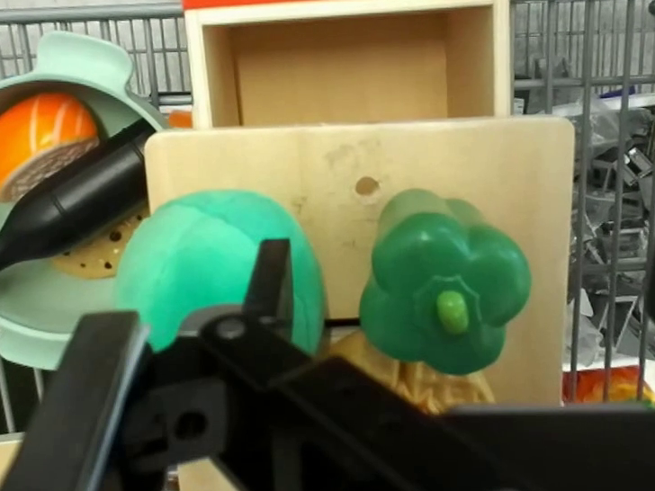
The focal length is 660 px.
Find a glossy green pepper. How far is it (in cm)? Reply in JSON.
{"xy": [450, 279], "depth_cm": 17.5}
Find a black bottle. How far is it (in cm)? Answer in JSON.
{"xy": [94, 191], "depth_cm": 28.7}
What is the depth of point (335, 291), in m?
0.238
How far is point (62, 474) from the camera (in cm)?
8.2
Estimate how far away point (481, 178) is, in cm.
23.1
